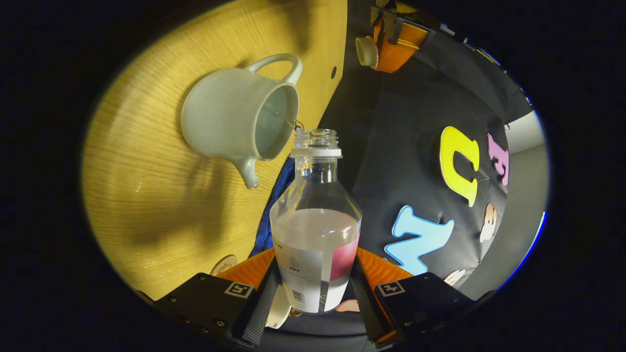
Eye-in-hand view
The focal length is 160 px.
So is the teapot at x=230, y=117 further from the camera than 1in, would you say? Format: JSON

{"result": true}

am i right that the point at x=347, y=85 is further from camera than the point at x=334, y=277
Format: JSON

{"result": true}

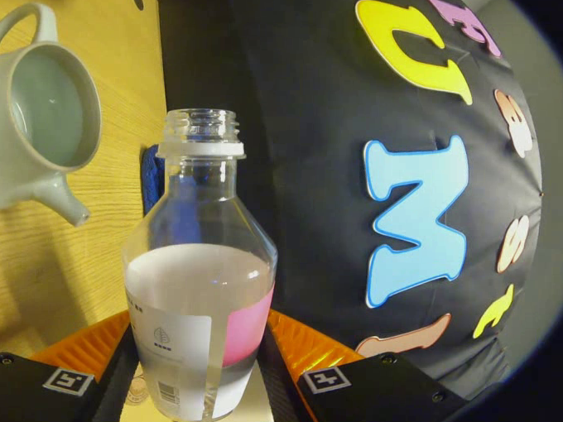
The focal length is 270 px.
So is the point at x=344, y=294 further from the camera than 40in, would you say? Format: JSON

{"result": false}

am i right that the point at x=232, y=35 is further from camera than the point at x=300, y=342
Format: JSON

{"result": true}

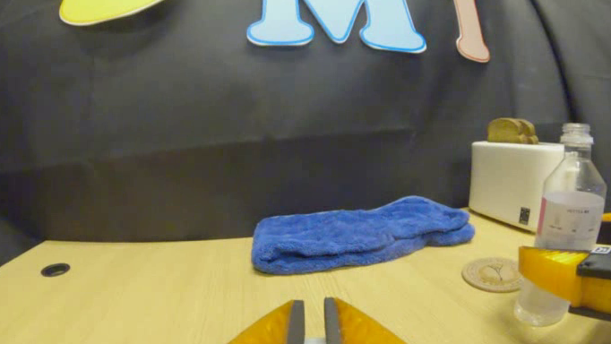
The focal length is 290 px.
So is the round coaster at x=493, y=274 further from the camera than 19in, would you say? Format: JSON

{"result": false}

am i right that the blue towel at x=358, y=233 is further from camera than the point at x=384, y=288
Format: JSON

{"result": true}

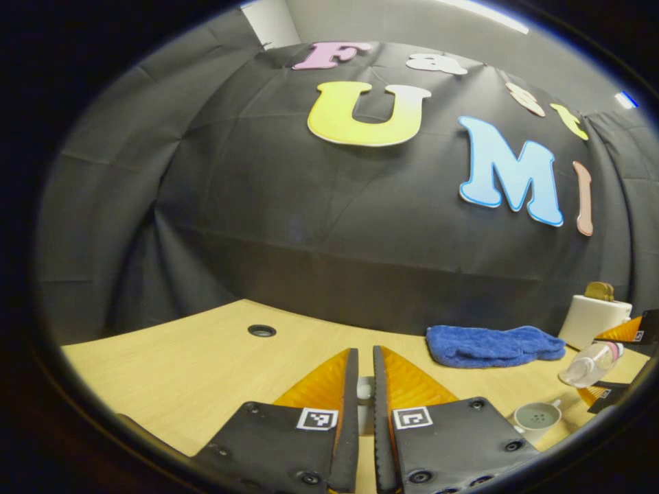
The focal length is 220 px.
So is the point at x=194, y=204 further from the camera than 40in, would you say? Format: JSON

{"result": false}

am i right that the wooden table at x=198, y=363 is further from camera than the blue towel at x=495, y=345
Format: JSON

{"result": false}

